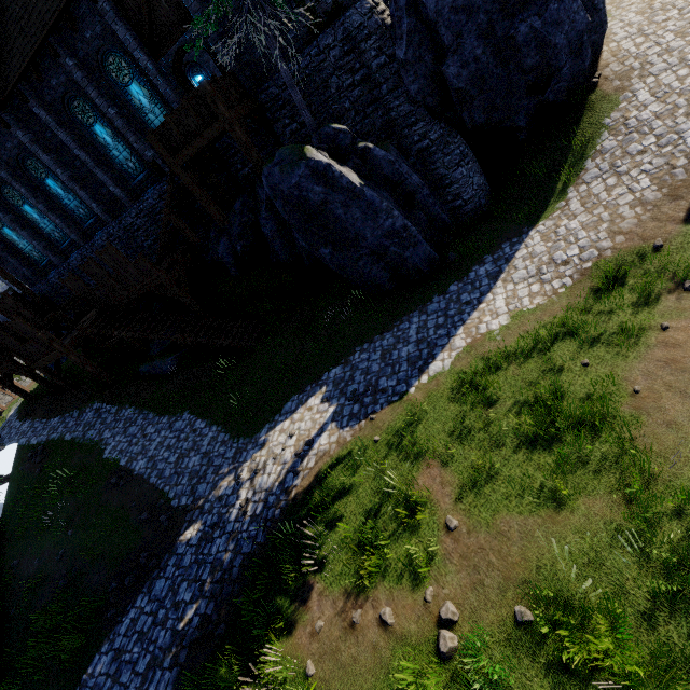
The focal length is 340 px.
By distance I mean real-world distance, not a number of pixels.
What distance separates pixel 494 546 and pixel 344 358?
758 cm

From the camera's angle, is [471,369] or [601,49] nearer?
[471,369]

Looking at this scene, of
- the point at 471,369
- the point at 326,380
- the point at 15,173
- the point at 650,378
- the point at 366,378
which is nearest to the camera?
the point at 650,378

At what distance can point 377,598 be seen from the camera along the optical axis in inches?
259

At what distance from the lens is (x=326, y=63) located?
1280 centimetres

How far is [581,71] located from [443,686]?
16923 mm

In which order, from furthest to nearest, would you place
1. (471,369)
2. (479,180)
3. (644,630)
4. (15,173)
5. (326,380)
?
1. (15,173)
2. (479,180)
3. (326,380)
4. (471,369)
5. (644,630)

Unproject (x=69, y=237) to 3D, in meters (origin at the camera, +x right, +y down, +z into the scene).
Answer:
(-16.69, -6.50, 20.91)

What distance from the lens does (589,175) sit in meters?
10.8

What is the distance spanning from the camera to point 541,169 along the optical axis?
12.3m

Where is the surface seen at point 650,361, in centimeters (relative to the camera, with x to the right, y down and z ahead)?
(609, 33, 687)

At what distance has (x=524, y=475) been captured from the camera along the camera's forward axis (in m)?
6.68

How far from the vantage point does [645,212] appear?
8977mm

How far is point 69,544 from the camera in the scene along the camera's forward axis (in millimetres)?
12859

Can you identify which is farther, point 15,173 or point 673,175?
point 15,173

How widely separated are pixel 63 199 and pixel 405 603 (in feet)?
81.0

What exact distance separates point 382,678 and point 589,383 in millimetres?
6702

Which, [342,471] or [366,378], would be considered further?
[366,378]

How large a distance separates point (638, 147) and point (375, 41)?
9042 mm

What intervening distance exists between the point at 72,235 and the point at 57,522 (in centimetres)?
1556

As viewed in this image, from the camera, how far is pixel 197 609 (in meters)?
8.55

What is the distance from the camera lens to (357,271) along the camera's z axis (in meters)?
13.7

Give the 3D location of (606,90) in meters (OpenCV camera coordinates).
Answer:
(8.82, -8.60, 11.64)
